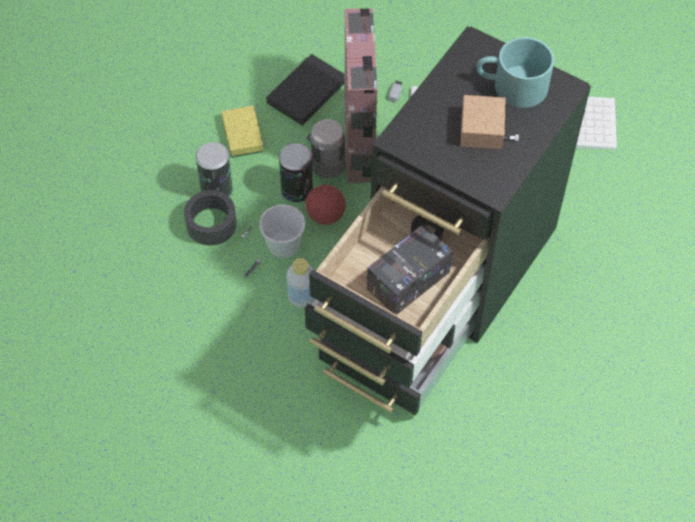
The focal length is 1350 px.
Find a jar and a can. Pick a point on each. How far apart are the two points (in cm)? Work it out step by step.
Jar: pixel (327, 149), depth: about 269.4 cm
Can: pixel (295, 171), depth: about 265.5 cm
Offset across the image: about 7.9 cm
Depth offset = 269.4 - 265.5 = 3.9 cm
Straight-line distance = sqrt(offset across the image^2 + depth offset^2) = sqrt(7.9^2 + 3.9^2) = 8.8 cm
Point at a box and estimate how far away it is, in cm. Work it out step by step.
Location: (408, 270)
Edge pixels: (375, 296), (442, 243)
Apparent size = sqrt((442 - 375)^2 + (296 - 243)^2) = 85 px
Actual size: about 14.4 cm
Distance from the camera = focal length * actual size / apparent size = 1350 * 14.4 / 85 = 228.7 cm
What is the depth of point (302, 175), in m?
2.670
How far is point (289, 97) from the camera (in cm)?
286.6
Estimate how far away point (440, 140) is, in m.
2.274
